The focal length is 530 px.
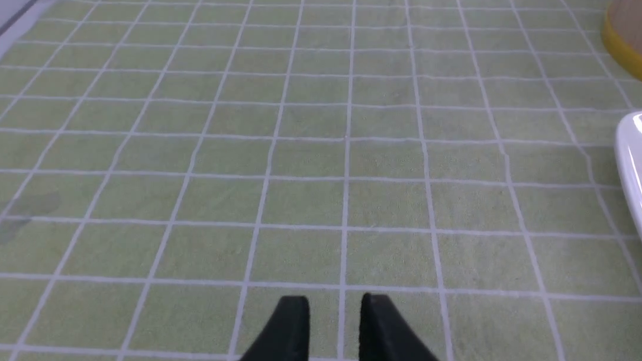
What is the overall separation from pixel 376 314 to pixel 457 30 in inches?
16.72

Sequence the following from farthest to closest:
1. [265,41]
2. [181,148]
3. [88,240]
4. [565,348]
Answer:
[265,41] → [181,148] → [88,240] → [565,348]

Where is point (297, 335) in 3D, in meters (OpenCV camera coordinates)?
(-0.004, 0.028, 0.095)

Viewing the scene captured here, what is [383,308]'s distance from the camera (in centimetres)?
10.7

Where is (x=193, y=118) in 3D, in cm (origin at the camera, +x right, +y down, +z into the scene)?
(-9.3, -4.5, 38.9)

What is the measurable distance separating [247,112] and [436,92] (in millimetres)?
144

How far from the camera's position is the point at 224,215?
315 millimetres

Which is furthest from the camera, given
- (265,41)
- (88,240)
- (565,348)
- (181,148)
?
(265,41)

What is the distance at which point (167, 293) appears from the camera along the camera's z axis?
27.3 centimetres

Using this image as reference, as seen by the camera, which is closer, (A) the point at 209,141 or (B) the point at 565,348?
(B) the point at 565,348

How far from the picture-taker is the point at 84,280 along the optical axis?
0.279 m

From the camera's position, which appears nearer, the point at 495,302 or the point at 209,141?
the point at 495,302

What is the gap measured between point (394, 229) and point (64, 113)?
25.9 centimetres

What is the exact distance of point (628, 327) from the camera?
10.03 inches

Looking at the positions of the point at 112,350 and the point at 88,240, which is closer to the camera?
the point at 112,350

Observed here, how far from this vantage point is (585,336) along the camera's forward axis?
0.823 feet

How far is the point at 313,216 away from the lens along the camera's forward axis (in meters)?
0.313

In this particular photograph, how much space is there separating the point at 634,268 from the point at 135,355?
254mm

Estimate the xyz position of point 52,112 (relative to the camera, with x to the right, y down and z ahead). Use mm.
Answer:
(-197, -50, 395)

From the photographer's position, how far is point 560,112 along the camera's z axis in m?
0.384

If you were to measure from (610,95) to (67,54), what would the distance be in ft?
1.426

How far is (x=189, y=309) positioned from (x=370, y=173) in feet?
0.463

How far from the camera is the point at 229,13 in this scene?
51.3cm
